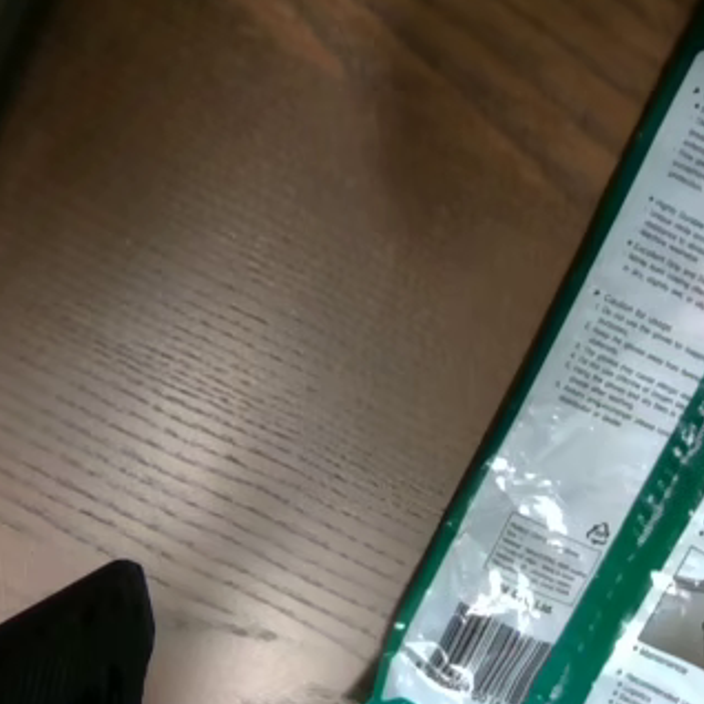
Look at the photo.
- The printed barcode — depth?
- Somewhere near 251 millimeters.
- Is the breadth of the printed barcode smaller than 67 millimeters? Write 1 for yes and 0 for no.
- 1
